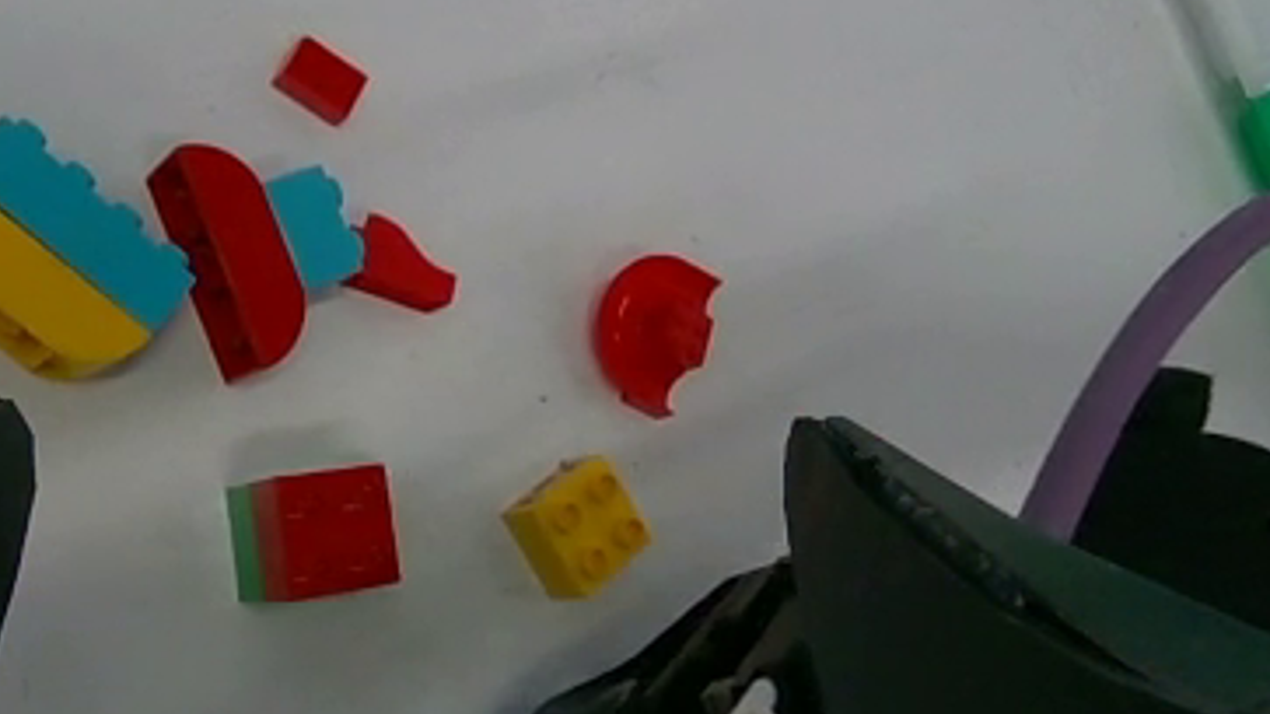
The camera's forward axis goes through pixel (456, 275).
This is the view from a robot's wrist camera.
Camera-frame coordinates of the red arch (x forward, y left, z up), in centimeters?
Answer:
(36.2, 6.1, 0.4)
